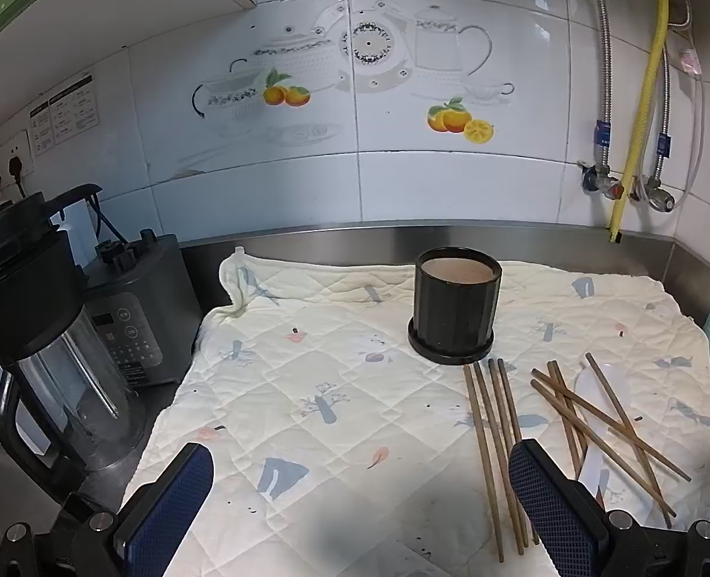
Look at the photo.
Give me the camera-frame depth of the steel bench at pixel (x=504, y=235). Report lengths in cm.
roughly 52.6 centimeters
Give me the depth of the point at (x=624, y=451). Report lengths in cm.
roughly 27.2 centimeters
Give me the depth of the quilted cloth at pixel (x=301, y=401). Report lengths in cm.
roughly 38.1 centimeters
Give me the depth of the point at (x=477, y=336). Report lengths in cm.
roughly 40.8 centimeters
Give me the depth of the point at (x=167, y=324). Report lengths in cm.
roughly 40.5 centimeters
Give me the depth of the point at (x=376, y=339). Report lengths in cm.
roughly 46.8 centimeters
